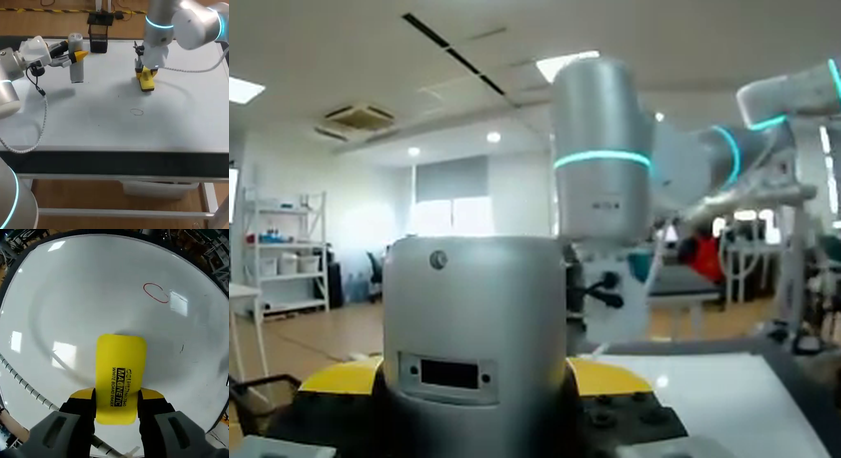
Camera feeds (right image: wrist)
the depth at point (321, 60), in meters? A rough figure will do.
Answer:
2.39 meters
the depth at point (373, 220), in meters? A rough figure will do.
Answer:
5.66 meters
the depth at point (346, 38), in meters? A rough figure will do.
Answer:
2.18 meters
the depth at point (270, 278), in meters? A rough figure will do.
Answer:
3.41 meters
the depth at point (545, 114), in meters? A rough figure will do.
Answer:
4.18 meters
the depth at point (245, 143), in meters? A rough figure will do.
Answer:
3.45 meters
